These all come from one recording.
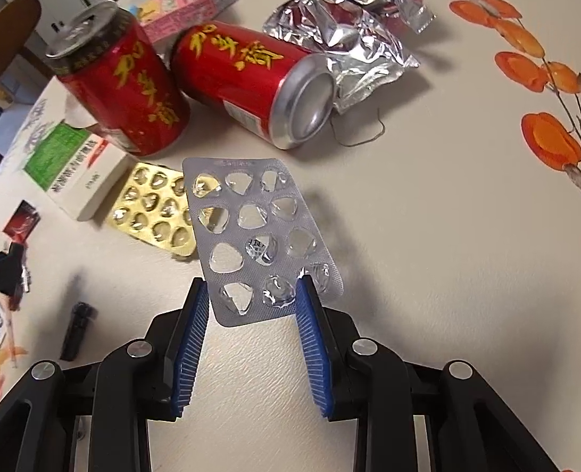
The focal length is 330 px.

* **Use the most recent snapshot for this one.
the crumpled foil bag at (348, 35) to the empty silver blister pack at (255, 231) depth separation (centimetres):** 7.8
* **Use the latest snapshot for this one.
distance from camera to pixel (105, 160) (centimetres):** 21.7
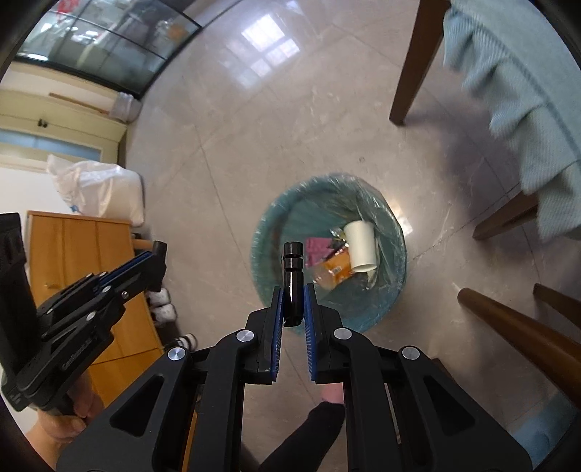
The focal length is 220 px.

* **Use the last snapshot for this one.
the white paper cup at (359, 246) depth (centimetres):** 39.8
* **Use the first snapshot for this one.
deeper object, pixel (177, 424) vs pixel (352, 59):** pixel (352, 59)
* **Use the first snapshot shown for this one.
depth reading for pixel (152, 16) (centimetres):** 24.7
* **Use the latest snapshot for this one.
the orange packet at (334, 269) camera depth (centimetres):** 43.6
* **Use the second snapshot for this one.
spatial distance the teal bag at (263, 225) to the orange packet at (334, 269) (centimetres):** 17.8
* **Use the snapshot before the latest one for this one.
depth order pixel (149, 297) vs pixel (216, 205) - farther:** pixel (149, 297)
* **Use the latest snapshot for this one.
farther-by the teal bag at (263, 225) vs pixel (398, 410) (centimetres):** 29.5
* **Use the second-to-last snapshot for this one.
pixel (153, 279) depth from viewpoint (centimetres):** 20.0
